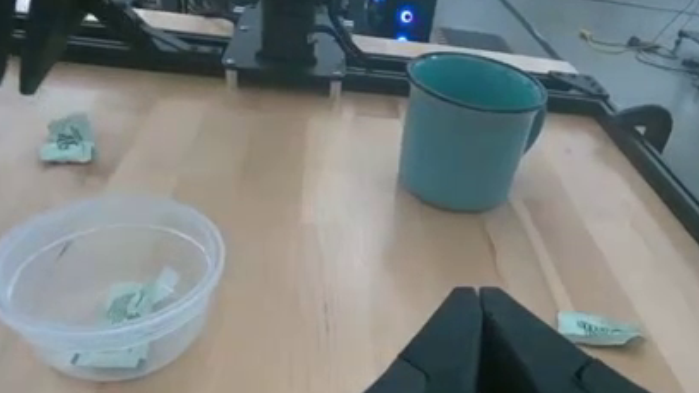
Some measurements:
(1) Judging from the image, how far is the spot at pixel (352,352) from the spot at pixel (224,18) (cm)? Tell me briefly.
Solution: Close to 56 centimeters.
(2) How far is the spot at pixel (352,352) from me, looking through this camera (cm)? Answer in a sentence.
Solution: Its depth is about 32 centimeters.
(3) What depth would a depth sensor at the camera report for the spot at pixel (224,18) (cm)? Answer in a sentence.
Solution: The spot at pixel (224,18) sits about 75 centimeters away.
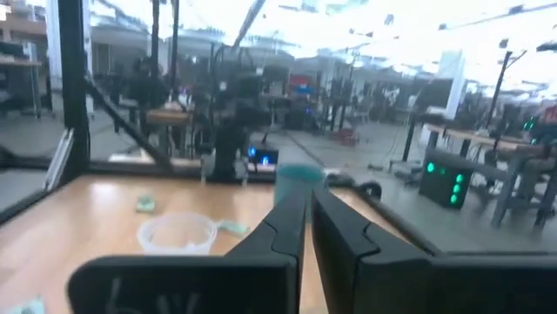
(4) Judging from the image, how far is the spot at pixel (264,177) from the spot at pixel (188,43) (cm)? Tell me briefly.
Solution: Close to 230 centimeters.
(5) How far is the spot at pixel (188,43) from me, looking through this camera (cm)? Answer in a sentence.
Solution: Its depth is about 263 centimeters.
(6) What depth would a depth sensor at the camera report for the spot at pixel (264,177) (cm)? Answer in a sentence.
Solution: The spot at pixel (264,177) sits about 79 centimeters away.
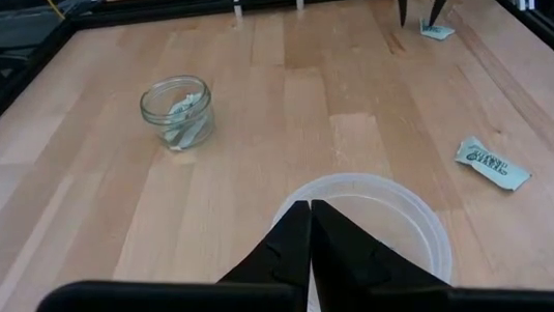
(7) Judging from the image, how far is the spot at pixel (147,85) from the spot at pixel (394,164) (cm)? Tell me briefly.
Solution: Close to 33 centimeters.
(8) How far is the spot at pixel (394,164) from me, looking through this camera (cm)? Answer in a sentence.
Solution: Its depth is about 31 centimeters.
(9) What depth would a depth sensor at the camera report for the spot at pixel (147,85) (cm)? Answer in a sentence.
Solution: The spot at pixel (147,85) sits about 45 centimeters away.
